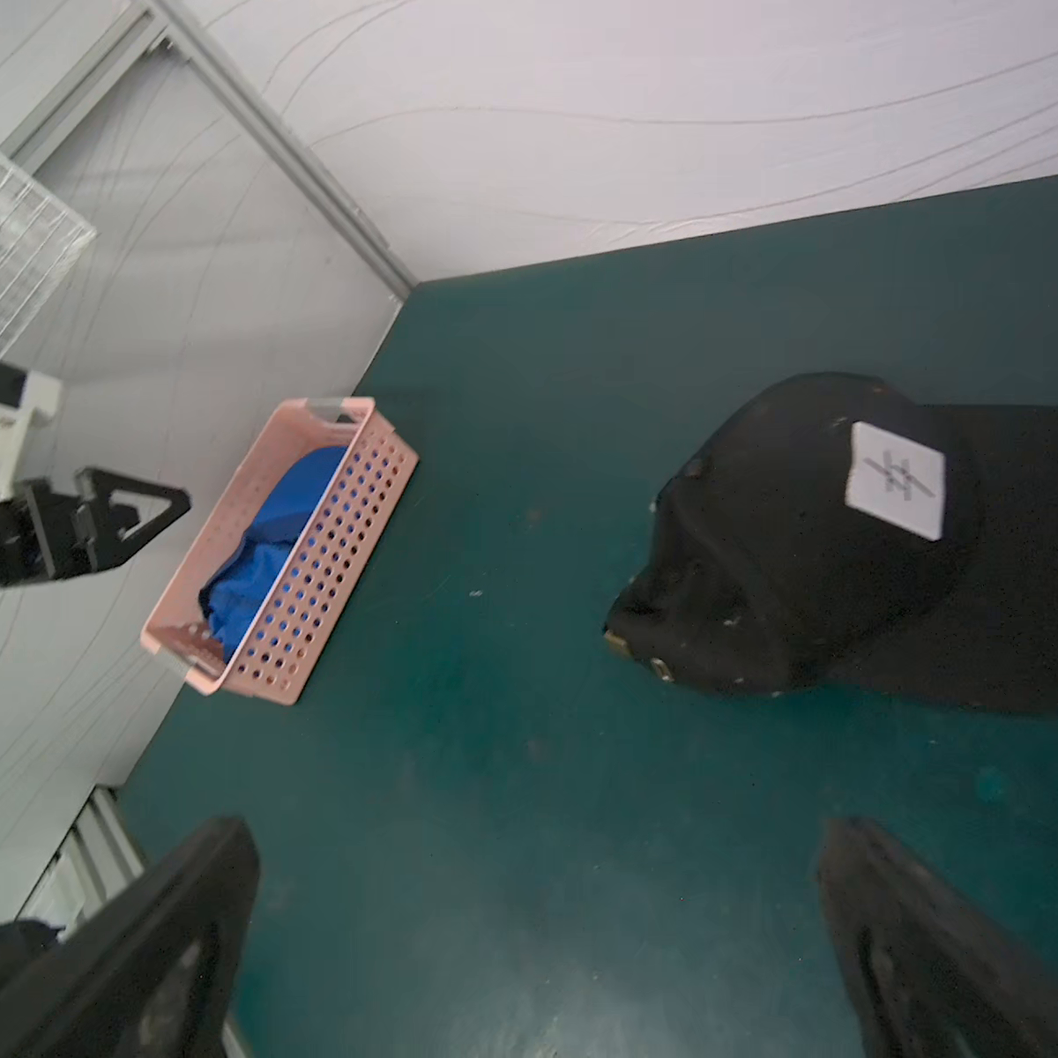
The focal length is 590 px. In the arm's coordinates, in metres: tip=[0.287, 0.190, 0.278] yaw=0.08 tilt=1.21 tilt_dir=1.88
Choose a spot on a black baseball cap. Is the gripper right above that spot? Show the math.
Black baseball cap: at (897, 549)
Going straight down, the gripper lands at: (830, 970)
Error right in the picture ≈ 0.086 m
Error up in the picture ≈ 0.151 m
Picture right, in the arm's axes = (cos(yaw), sin(yaw)) = (cos(0.08), sin(0.08)) = (0.997, 0.080)
Picture up, in the arm's axes = (-sin(yaw), cos(yaw)) = (-0.080, 0.997)
Move = error right · picture right + error up · picture up = 0.086 · (0.997, 0.080) + 0.151 · (-0.080, 0.997) = (0.074, 0.157) m
Goal = tip + move = (0.287, 0.190) + (0.074, 0.157) = (0.361, 0.347) m
Distance to move = √(0.074² + 0.157²) = 0.174 m
Lined up (within 0.02 m)? 0.174 ≥ 0.02, so no
